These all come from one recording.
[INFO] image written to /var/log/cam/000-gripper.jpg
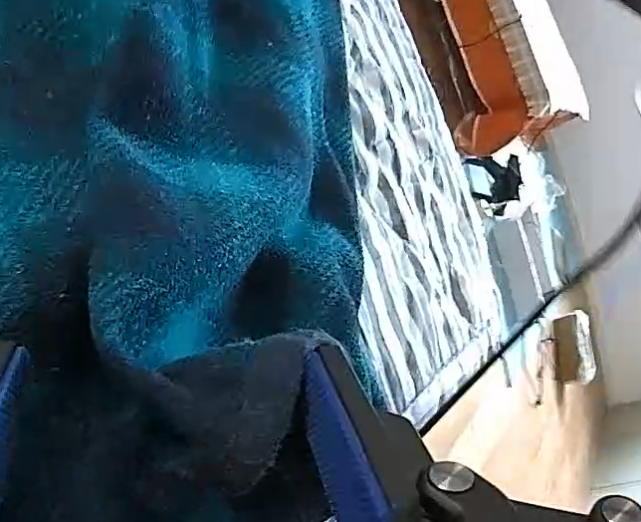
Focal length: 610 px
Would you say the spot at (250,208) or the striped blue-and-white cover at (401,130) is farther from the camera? The striped blue-and-white cover at (401,130).
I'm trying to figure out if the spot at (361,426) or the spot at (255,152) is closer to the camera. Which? The spot at (361,426).
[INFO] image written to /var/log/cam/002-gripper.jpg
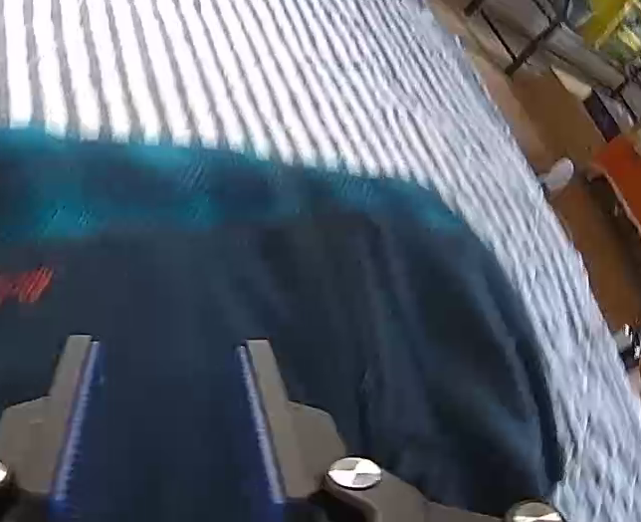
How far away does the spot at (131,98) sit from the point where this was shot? ~388 millimetres.
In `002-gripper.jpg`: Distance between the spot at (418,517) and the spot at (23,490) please ~52 millimetres.
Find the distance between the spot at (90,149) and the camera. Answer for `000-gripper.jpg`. ~152 millimetres.
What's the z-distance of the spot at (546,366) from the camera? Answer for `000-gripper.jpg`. ~2093 millimetres.
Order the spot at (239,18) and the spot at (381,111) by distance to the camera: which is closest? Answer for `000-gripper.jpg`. The spot at (239,18).
